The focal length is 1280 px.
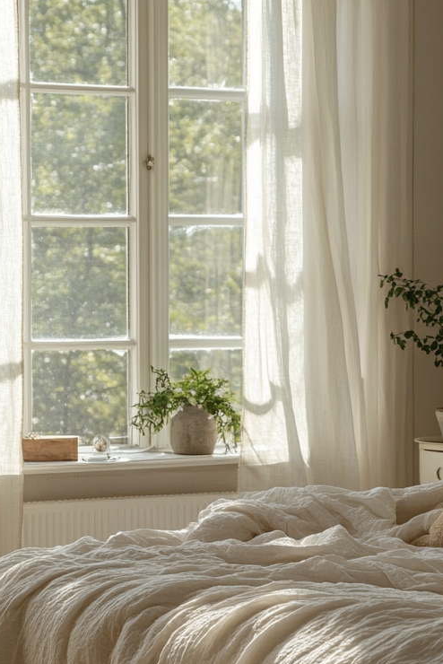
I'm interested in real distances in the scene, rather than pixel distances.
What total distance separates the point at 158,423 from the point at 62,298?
1.93 ft

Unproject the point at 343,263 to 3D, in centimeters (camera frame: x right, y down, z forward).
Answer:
(45, -25, 470)

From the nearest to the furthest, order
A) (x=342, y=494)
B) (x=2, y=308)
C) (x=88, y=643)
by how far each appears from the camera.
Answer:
(x=88, y=643) < (x=342, y=494) < (x=2, y=308)

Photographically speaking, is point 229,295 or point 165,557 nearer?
point 165,557

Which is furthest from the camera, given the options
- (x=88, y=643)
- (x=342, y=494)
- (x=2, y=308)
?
(x=2, y=308)

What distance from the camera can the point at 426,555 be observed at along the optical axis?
9.97 ft

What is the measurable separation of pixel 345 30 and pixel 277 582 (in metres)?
2.72

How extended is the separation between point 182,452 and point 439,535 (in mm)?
1678

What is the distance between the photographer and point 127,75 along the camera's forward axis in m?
4.88

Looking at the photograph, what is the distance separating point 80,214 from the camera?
4816 mm

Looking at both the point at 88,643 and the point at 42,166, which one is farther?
the point at 42,166

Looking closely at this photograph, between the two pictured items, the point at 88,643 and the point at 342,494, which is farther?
the point at 342,494

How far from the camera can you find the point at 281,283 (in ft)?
15.3

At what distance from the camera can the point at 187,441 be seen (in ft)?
15.6

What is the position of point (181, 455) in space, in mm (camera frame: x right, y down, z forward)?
(-148, 459, 4759)

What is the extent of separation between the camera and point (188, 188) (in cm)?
494

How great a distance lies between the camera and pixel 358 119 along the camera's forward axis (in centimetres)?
482

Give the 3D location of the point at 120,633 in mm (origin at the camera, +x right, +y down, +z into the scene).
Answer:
(-209, 625, 2635)

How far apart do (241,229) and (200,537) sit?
77.9 inches

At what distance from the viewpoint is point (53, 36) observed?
15.7 ft

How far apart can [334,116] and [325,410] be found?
1.07 m

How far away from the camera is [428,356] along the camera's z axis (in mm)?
5046

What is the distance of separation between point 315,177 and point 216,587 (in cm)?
232
